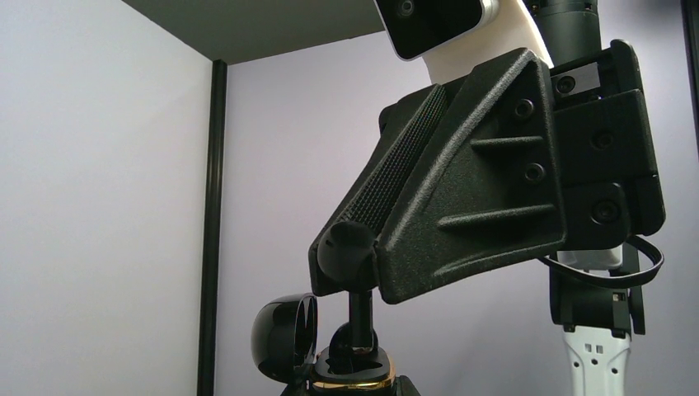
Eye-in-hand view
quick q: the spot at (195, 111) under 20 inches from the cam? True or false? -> False
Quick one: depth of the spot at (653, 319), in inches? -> Maybe 23.3 inches.
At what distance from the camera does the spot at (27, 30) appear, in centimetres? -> 57.9 centimetres or so.
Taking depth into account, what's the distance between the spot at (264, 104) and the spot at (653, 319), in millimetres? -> About 923 millimetres.
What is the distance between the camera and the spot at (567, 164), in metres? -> Roughly 0.116 metres from the viewpoint.
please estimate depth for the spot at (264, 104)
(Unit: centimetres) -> 93.2 centimetres.
